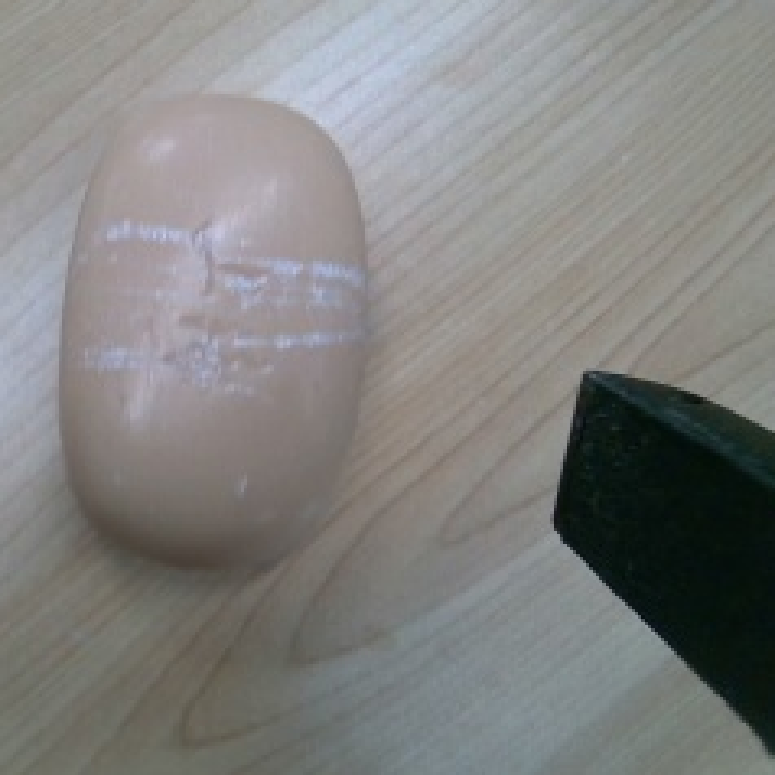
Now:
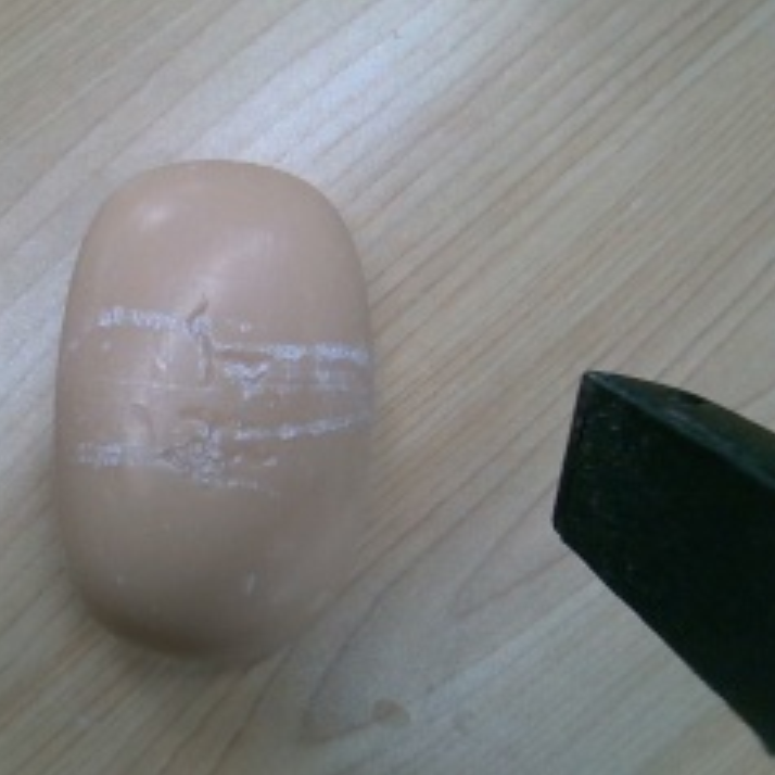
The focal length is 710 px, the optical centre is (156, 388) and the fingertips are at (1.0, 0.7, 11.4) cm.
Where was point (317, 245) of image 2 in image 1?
[317, 172]
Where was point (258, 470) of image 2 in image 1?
[255, 377]
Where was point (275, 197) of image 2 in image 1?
[280, 128]
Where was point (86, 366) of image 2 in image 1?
[94, 277]
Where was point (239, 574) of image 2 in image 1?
[232, 477]
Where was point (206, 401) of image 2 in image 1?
[206, 310]
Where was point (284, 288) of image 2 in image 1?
[285, 208]
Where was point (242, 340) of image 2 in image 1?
[242, 254]
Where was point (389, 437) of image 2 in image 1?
[383, 370]
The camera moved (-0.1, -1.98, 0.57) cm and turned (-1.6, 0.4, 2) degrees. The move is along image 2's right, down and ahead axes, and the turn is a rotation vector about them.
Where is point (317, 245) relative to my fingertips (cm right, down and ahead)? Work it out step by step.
Same point in image 1: (317, 172)
Lens distortion: small
Corrected for the turn = (317, 172) rotated by (1.6, -0.4, -2) degrees = (305, 145)
Disparity in y = 145 - 245 = -100 px
Pixels from centre = 145 - 388 = -243 px
Depth = (focal length * move down - pixels from centre * move ahead) / disparity = (710 * (-1.98) - (-243) * 0.57) / (-100) = (-1405.8 - (-138.51)) / (-100) = -1267.29 / (-100) = 12.7 cm
Right of the camera = (x - centre x) * depth / focal length = (317 - 156) * 12.7 / 710 = 2.9 cm
Down from the camera = (y - centre y) * depth / focal length = (245 - 388) * 12.7 / 710 = -2.6 cm
From the fingertips = (right, down, depth) - fingertips = (2.9, -2.6, 12.7) - (1.0, 0.7, 11.4) = (1.9, -3.3, 1.3) cm
Between the fingers? no
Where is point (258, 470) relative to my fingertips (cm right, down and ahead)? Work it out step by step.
Same point in image 1: (255, 377)
Lens distortion: small
Corrected for the turn = (255, 377) rotated by (1.6, -0.4, -2) degrees = (249, 354)
Disparity in y = 354 - 470 = -116 px
Pixels from centre = 354 - 388 = -34 px
Depth = (focal length * move down - pixels from centre * move ahead) / disparity = (710 * (-1.98) - (-34) * 0.57) / (-116) = (-1405.8 - (-19.38)) / (-116) = -1386.42 / (-116) = 12.0 cm
Right of the camera = (x - centre x) * depth / focal length = (258 - 156) * 12.0 / 710 = 1.7 cm
Down from the camera = (y - centre y) * depth / focal length = (470 - 388) * 12.0 / 710 = 1.4 cm
From the fingertips = (right, down, depth) - fingertips = (1.7, 1.4, 12.0) - (1.0, 0.7, 11.4) = (0.7, 0.7, 0.6) cm
Between the fingers? yes
